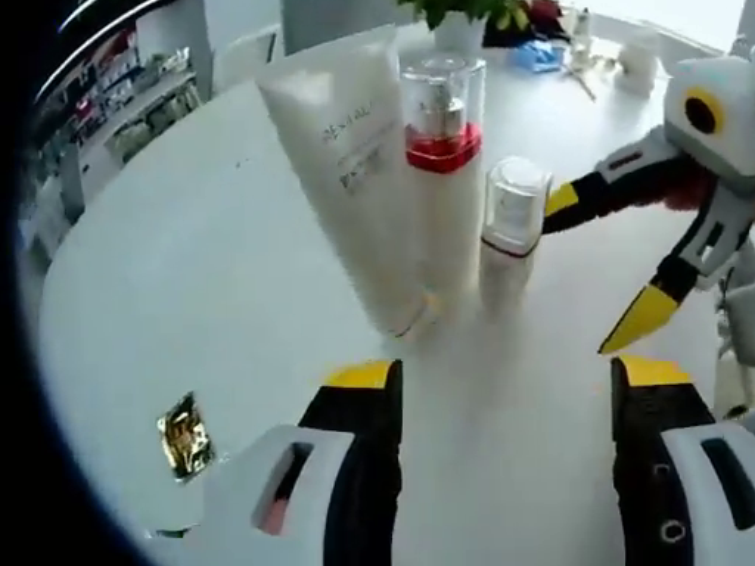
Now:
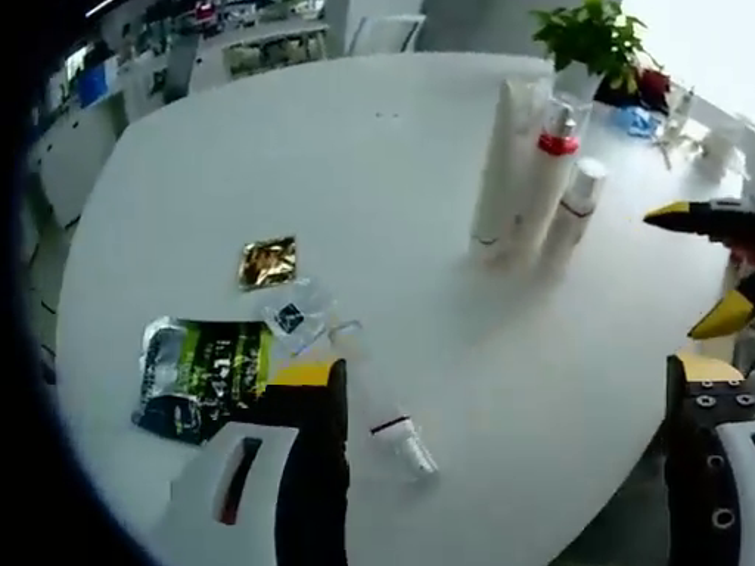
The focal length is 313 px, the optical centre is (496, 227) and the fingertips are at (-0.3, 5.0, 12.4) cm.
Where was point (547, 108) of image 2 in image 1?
[408, 88]
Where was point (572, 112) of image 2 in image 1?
[455, 85]
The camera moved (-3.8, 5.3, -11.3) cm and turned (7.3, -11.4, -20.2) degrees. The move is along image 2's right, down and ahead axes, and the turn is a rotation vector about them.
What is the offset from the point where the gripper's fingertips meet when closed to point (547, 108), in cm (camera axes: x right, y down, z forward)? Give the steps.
Match in image 1: (408, 88)
Lens distortion: too large to triangulate
Estimated depth ≈ 23.7 cm
Right of the camera ≈ 4.1 cm
Down from the camera ≈ -9.7 cm
Offset = (right, down, depth) - fingertips = (4.1, -9.7, 23.7) - (-0.3, 5.0, 12.4) = (4.4, -14.7, 11.3) cm
Between the fingers? no
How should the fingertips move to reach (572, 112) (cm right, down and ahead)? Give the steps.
Match in image 1: (455, 85)
Lens distortion: too large to triangulate
Estimated depth ≈ 24.8 cm
Right of the camera ≈ 6.5 cm
Down from the camera ≈ -9.8 cm
Offset = (right, down, depth) - fingertips = (6.5, -9.8, 24.8) - (-0.3, 5.0, 12.4) = (6.8, -14.8, 12.4) cm
Between the fingers? no
